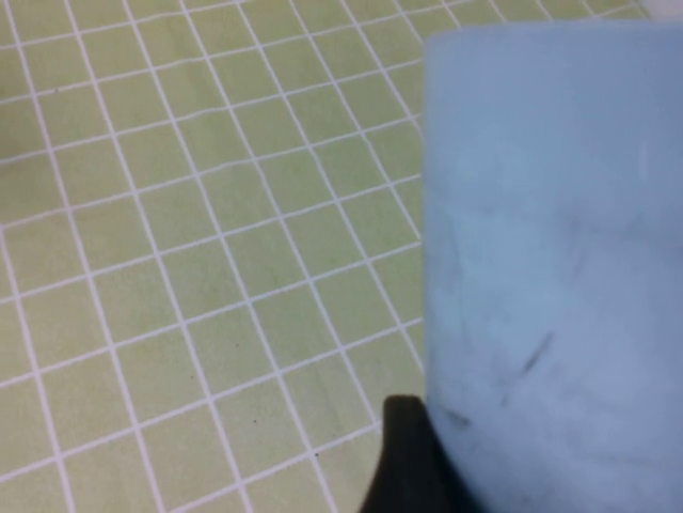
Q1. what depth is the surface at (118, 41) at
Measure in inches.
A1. Somewhere near 19.0 inches.

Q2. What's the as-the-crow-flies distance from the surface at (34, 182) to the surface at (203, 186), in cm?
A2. About 10.5 centimetres apart.

